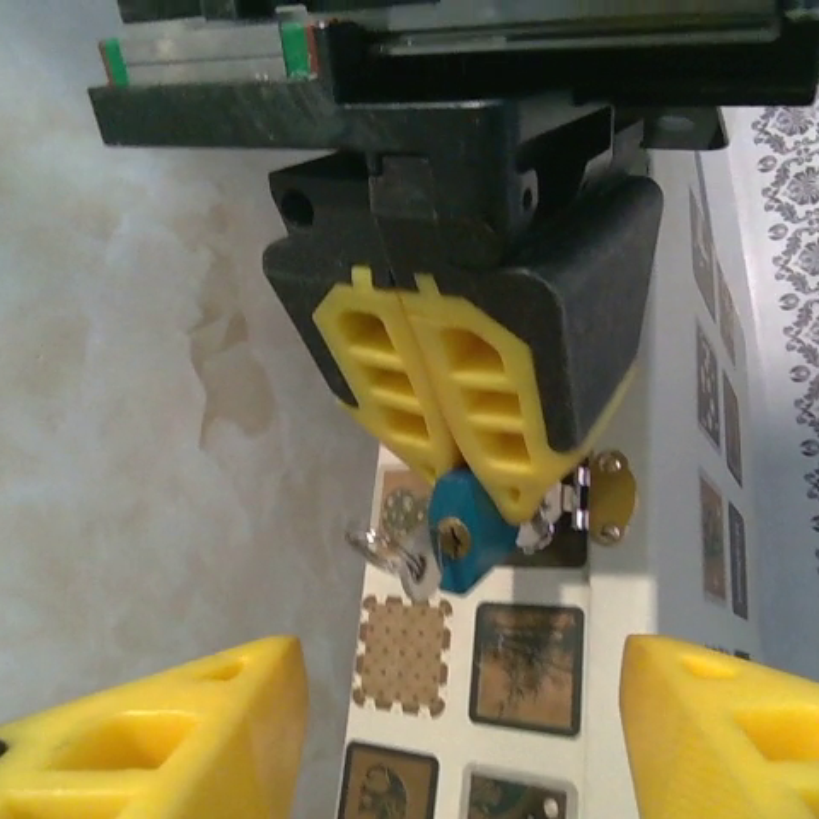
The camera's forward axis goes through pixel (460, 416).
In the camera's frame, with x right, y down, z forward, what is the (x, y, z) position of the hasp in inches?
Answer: (1.3, 0.7, 5.7)
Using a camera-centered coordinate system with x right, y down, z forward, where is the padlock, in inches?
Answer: (0.0, 1.0, 5.2)
